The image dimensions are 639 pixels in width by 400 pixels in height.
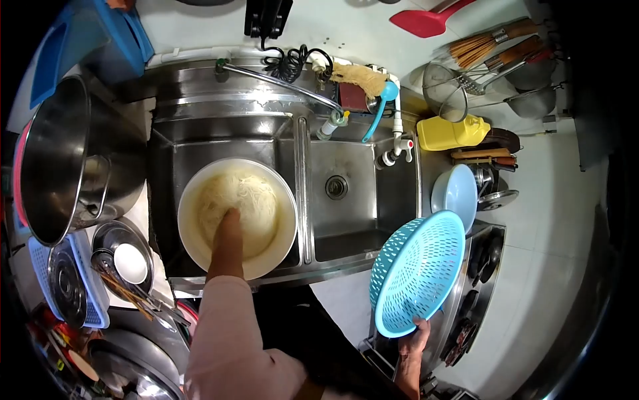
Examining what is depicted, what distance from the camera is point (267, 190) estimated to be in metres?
0.65

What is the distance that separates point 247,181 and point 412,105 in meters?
0.73

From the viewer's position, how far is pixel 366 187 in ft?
3.27

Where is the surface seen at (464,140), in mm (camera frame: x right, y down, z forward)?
(534, -211, 539)

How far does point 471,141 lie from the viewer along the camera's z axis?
0.55 metres

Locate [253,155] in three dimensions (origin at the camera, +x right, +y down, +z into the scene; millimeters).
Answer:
(-235, -189, 792)

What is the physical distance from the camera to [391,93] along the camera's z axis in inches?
18.90

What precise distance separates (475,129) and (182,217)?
908mm

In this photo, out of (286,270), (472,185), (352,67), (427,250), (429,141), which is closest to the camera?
(352,67)

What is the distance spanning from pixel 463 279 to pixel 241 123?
1577mm

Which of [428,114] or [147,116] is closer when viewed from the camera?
[147,116]

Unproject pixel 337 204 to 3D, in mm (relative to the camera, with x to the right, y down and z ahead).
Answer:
(128, 12, 970)

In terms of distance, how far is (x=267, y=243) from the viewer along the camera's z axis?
24.36 inches

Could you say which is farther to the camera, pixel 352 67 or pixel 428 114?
pixel 428 114

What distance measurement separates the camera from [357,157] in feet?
3.21

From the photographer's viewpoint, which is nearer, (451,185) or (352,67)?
(352,67)

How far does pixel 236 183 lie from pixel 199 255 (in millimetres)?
251

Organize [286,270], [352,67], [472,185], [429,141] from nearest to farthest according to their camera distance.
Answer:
[352,67]
[286,270]
[429,141]
[472,185]

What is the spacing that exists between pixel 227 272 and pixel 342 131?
86.8 cm

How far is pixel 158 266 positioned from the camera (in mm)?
445

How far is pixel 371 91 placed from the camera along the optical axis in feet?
1.51

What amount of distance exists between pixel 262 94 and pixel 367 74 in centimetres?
30.1

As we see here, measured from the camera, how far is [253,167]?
62.6 centimetres
